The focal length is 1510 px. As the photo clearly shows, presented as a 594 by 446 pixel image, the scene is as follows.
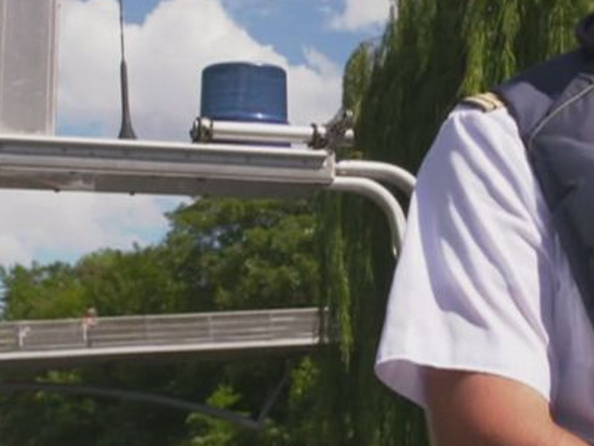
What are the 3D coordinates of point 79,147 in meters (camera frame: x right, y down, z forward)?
(-0.63, -0.22, 4.40)

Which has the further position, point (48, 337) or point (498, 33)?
point (48, 337)

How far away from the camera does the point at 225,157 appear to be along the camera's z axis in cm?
446

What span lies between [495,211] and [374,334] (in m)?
18.6

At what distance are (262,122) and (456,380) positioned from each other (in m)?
2.69

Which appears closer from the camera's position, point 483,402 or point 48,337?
point 483,402

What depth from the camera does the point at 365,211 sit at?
1989 centimetres

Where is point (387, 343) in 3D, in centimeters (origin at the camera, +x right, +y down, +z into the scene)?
(11, 15, 198)

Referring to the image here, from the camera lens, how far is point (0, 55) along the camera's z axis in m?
4.49

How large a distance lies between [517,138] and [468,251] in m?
0.19

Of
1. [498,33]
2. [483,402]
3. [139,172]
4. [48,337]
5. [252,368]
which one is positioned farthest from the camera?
[252,368]

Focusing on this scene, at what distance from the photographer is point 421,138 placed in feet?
63.2

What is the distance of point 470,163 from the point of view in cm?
205

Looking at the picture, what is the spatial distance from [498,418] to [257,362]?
6387 centimetres

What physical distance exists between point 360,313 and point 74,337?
2822cm

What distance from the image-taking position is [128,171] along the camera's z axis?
4.45 m

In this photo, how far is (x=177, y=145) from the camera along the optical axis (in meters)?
4.41

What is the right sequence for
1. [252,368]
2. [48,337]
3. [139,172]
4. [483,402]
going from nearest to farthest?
1. [483,402]
2. [139,172]
3. [48,337]
4. [252,368]

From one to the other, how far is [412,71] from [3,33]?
49.5ft

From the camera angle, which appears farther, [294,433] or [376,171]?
[294,433]

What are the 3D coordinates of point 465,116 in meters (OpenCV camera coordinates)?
(0.23, -0.15, 2.10)

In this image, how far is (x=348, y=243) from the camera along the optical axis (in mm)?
20064

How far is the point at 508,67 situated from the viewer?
59.7ft
